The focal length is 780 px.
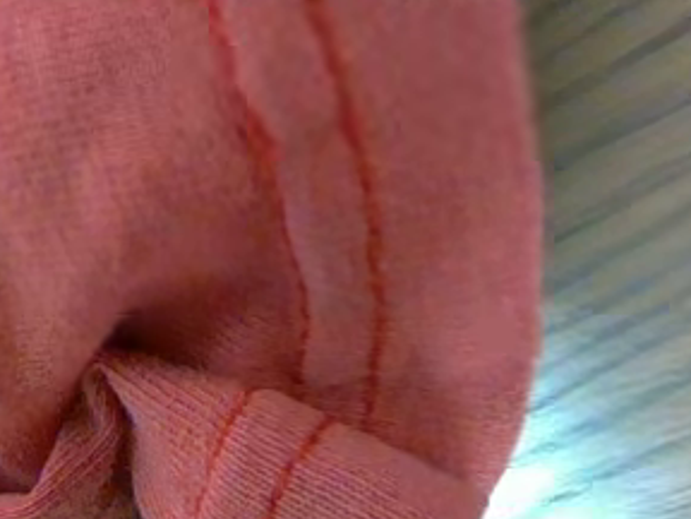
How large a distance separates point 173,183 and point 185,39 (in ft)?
0.04

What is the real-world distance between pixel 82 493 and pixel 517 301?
5.2 cm

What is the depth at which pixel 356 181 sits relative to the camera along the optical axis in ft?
0.26

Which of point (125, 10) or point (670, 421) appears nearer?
point (125, 10)

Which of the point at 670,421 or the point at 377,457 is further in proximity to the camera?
the point at 670,421

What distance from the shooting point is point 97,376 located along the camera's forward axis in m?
0.08

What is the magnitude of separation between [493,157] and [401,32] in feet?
0.05

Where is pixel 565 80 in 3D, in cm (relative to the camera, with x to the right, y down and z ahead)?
(2.2, -1.8, 8.2)

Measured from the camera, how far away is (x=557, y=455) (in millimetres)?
97

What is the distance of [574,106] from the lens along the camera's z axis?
83 mm

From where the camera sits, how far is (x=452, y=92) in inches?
3.06

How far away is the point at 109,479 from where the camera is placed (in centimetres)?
8.4

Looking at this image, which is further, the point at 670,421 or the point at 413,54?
the point at 670,421

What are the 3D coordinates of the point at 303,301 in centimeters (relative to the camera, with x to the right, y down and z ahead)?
(-0.5, 0.4, 8.2)

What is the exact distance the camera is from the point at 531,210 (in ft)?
0.27

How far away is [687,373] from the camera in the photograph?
0.311ft

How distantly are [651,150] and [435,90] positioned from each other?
0.081 ft

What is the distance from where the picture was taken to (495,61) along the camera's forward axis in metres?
0.08

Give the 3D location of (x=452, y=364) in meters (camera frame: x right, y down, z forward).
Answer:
(0.011, 0.011, 0.085)

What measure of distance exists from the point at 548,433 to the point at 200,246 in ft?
0.16
